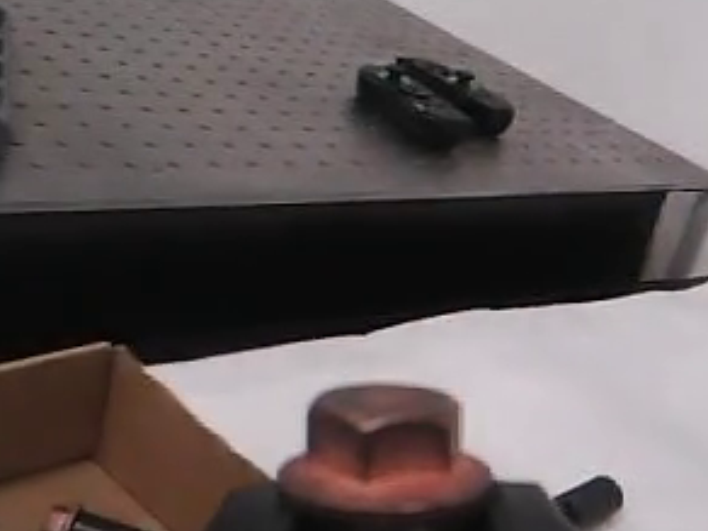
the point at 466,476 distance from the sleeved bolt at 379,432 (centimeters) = 1.0
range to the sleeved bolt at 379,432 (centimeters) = 10.8
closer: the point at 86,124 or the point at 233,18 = point at 86,124
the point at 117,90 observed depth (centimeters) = 68.0
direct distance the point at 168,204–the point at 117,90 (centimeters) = 14.5
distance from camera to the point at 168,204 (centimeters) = 56.2
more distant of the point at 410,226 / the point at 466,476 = point at 410,226
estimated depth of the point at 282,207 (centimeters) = 60.4
